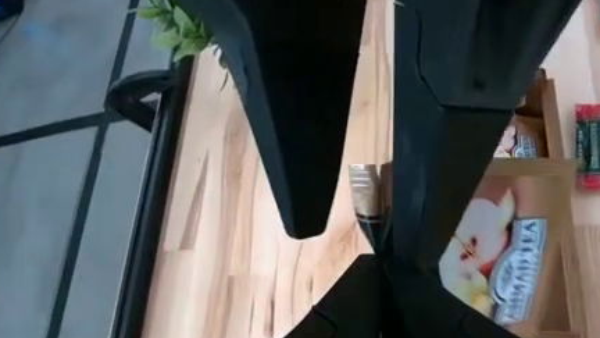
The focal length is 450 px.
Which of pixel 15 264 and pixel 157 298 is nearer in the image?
pixel 157 298

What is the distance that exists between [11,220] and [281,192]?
2654 millimetres

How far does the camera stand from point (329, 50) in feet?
0.410

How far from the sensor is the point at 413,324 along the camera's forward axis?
0.228ft

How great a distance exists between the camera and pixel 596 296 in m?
0.259

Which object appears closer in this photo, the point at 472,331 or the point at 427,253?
the point at 472,331

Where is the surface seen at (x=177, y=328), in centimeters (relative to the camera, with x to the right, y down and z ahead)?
(-11.3, 14.8, 41.9)

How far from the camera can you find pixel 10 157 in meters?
2.594

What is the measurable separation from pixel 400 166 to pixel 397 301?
0.025m

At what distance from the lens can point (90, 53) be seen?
2.567 metres

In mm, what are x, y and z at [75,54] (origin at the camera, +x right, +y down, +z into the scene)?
(-1241, -630, 2656)

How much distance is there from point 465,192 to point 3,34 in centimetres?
385.9

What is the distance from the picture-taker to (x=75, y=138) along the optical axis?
7.671ft

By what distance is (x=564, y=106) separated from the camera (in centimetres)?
31.3

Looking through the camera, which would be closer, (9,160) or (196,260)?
(196,260)

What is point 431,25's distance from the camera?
7.1 centimetres

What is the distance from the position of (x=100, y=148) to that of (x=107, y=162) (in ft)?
0.351

